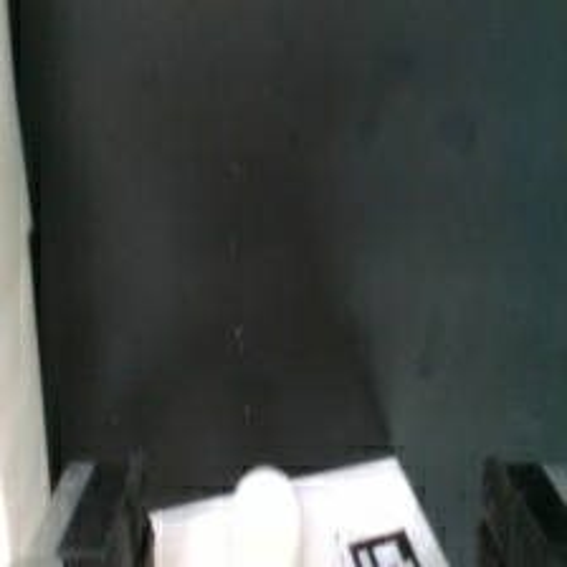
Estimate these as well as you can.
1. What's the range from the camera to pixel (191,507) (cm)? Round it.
roughly 13 cm
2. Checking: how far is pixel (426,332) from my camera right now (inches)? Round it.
roughly 6 in
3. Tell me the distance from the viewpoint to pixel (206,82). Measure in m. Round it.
roughly 0.10 m
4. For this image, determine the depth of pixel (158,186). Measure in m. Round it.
roughly 0.11 m
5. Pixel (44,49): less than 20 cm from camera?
yes
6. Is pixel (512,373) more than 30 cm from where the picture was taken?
no
